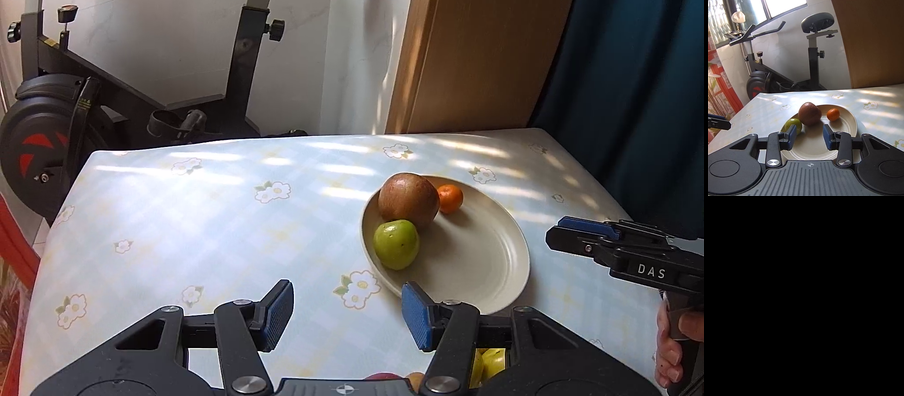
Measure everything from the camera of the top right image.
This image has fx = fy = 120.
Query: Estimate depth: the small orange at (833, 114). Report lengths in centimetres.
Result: 30.3 cm
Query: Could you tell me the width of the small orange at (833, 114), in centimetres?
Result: 3.6 cm
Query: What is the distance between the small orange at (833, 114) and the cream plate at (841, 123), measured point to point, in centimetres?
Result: 3.0 cm
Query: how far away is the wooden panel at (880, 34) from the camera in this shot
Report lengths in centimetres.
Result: 31.8 cm
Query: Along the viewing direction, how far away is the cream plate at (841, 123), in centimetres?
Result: 29.7 cm
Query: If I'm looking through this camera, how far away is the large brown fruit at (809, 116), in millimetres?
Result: 301 mm
